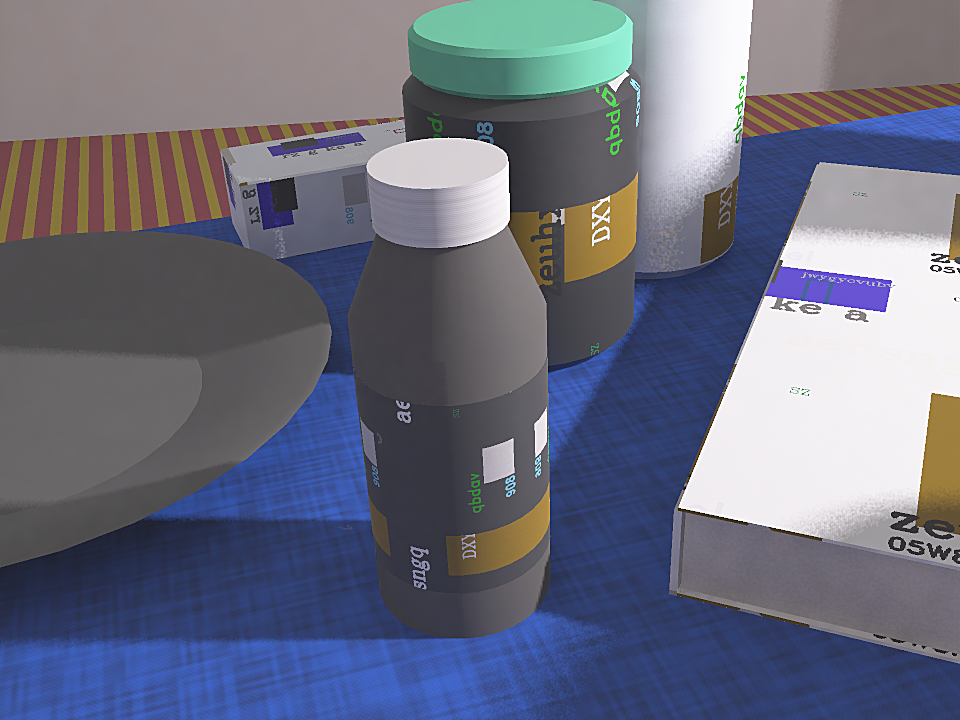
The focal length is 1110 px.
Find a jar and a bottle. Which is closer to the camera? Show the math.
Jar: at (553, 141), depth: about 33.3 cm
Bottle: at (452, 393), depth: about 23.7 cm
Depths: 23.7 < 33.3
Answer: bottle
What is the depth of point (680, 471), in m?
0.329
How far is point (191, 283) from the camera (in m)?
0.424
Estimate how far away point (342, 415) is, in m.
0.363
